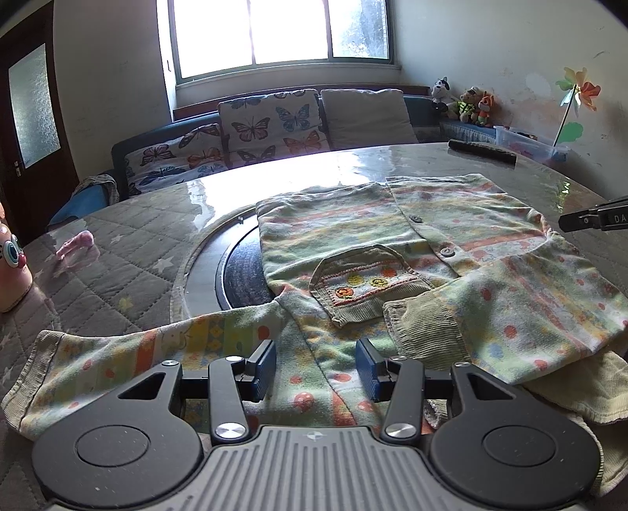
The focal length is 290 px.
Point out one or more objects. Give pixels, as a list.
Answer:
- glass-topped round table (130,244)

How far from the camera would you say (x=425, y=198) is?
1.116ft

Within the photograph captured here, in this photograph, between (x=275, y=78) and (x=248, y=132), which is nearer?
(x=248, y=132)

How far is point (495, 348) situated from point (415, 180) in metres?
0.30

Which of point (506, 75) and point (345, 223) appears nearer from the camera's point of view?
point (345, 223)

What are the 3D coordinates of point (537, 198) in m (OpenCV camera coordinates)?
(0.353, -0.124, 0.355)

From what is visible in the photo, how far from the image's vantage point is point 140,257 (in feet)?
0.94

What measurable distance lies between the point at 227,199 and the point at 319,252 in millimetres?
201

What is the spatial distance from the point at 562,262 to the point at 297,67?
264.8 centimetres

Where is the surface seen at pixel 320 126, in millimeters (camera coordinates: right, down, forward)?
(24, -925, 1640)

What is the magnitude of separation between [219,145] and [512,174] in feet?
5.12

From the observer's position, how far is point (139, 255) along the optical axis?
0.29m

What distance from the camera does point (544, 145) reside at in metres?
1.08

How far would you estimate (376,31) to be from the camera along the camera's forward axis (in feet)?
6.98

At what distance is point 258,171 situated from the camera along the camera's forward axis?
48.5 centimetres

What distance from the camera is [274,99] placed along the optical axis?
1.50 meters

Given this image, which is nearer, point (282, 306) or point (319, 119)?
point (282, 306)

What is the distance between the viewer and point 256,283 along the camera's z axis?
0.24 metres
